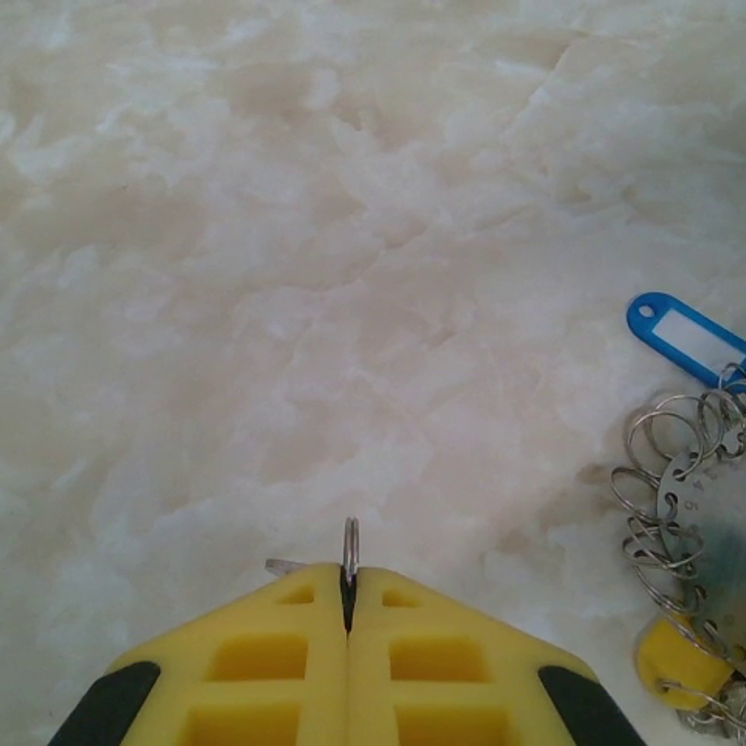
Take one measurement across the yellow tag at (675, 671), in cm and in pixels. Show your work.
True size: about 1.8 cm
Opposite edges: (658, 696), (694, 646)
Size in the image = sqrt((694 - 658)^2 + (696 - 646)^2) = 62 px
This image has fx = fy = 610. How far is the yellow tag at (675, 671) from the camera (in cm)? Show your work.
Depth = focal length * true size / size in the image = 610 * 1.8 / 62 = 17.7 cm
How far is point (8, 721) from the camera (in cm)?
17.8
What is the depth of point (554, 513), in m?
0.198
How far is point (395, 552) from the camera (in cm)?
19.4
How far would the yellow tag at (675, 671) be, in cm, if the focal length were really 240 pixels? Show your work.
Depth = focal length * true size / size in the image = 240 * 1.8 / 62 = 7.0 cm
